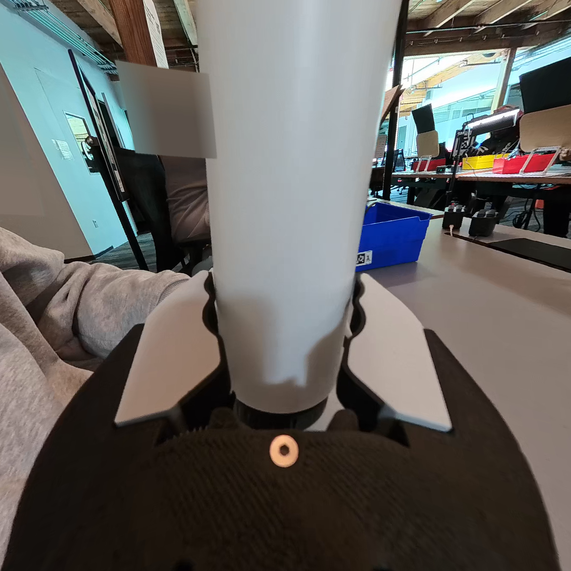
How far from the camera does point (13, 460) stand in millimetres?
167

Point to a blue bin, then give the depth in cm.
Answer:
(392, 238), 47.9 cm

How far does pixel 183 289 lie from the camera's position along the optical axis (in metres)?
0.11

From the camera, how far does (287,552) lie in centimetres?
3.8

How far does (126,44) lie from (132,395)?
7.002 ft

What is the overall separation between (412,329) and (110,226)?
516.8 cm

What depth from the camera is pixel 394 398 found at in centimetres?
6.5

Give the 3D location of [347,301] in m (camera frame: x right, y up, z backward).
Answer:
(0.031, -0.008, -0.119)

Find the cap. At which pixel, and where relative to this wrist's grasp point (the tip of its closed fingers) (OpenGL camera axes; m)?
[278,417], offset (-0.004, -0.078, 0.016)

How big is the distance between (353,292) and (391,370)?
54mm

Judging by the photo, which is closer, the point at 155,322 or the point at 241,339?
the point at 155,322

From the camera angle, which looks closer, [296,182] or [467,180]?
[296,182]

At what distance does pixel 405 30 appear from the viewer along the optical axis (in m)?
1.27

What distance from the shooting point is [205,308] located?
0.10 m

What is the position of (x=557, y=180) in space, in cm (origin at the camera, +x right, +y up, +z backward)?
(153.4, 59.4, -135.0)

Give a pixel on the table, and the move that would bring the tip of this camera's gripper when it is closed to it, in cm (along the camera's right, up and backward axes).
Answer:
[478, 324], offset (26.2, -6.0, -17.8)

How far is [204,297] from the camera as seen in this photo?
103 millimetres

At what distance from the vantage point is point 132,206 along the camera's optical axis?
15.834 feet

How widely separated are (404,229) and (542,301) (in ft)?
0.76

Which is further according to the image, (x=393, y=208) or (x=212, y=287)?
(x=393, y=208)
